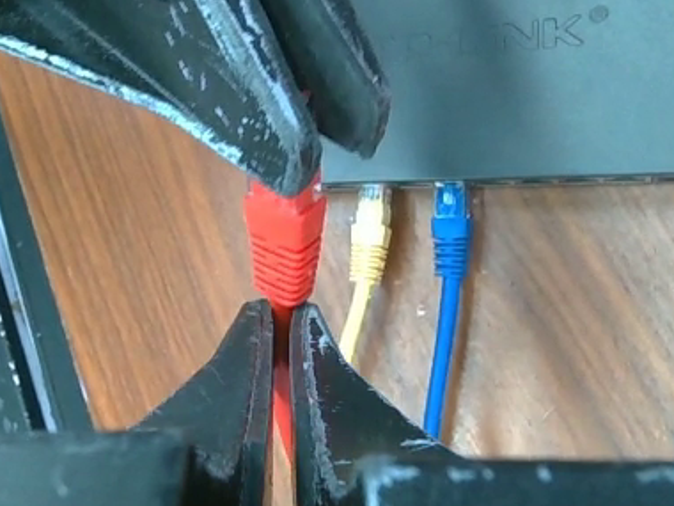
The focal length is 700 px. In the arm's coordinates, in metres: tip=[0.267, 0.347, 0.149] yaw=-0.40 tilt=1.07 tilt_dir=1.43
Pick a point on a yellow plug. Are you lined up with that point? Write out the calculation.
Yellow plug: at (371, 221)
Spot straight below the gripper: (434, 318)
Offset right in the image ~ -0.017 m
Offset up in the image ~ 0.036 m
Image right, in the arm's axes = (cos(yaw), sin(yaw)) = (cos(-0.40), sin(-0.40)) = (0.921, -0.389)
Image up, in the arm's axes = (-sin(yaw), cos(yaw)) = (0.389, 0.921)
Move = offset right * image right + offset up * image up = -0.017 * (0.921, -0.389) + 0.036 * (0.389, 0.921) = (-0.002, 0.040) m
Target = tip + move = (0.267, 0.347) + (-0.002, 0.040) = (0.265, 0.387) m
Distance to move = sqrt((-0.002)**2 + 0.040**2) = 0.040 m
Lined up (within 0.02 m)? 0.040 >= 0.02, so no
